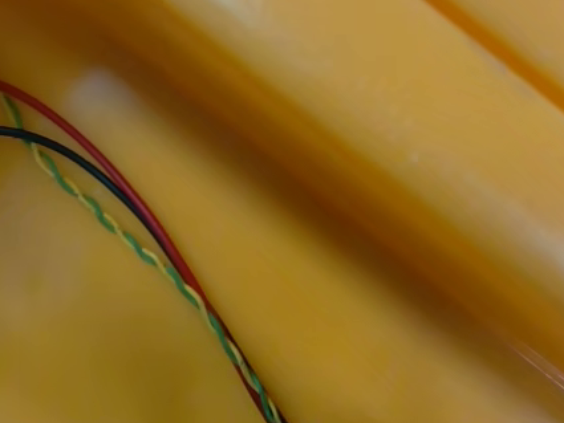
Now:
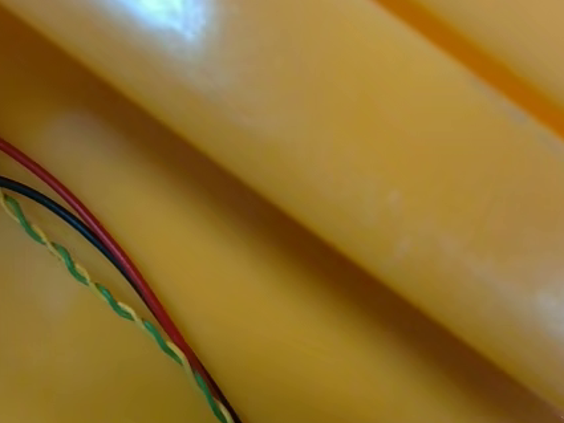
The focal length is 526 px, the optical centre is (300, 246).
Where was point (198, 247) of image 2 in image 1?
[214, 204]
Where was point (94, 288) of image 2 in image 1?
[121, 235]
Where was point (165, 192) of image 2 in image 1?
[186, 154]
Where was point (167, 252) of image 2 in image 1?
[186, 208]
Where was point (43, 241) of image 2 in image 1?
[75, 193]
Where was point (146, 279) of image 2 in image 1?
[166, 231]
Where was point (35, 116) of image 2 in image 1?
[69, 81]
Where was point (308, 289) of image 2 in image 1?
[311, 244]
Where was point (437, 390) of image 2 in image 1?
[422, 336]
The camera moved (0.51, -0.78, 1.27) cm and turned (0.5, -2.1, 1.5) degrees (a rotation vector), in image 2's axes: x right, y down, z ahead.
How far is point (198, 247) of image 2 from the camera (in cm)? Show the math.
Same point in image 1: (214, 204)
Lens distortion: small
With the camera's turn undone = (214, 204) rotated by (-0.5, 2.1, -1.5) degrees = (233, 211)
Disparity in y = 211 − 247 = -36 px
Pixels from centre = 211 − 246 = -35 px
Depth = (focal length × move down − pixels from centre × move ahead) / disparity = (526 × (-0.78) − (-35) × 1.27) / (-36) = (-410.28 − (-44.45)) / (-36) = -365.83 / (-36) = 10.2 cm
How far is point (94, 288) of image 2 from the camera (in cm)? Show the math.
Same point in image 1: (121, 235)
Lens distortion: small
With the camera's turn undone = (121, 235) rotated by (-0.5, 2.1, -1.5) degrees = (142, 244)
Disparity in x = 142 − 94 = 48 px
Pixels from centre = 142 − 300 = -158 px
Depth = (focal length × move right − pixels from centre × move ahead) / disparity = (526 × 0.51 − (-158) × 1.27) / 48 = (268.26 − (-200.66)) / 48 = 468.92 / 48 = 9.8 cm
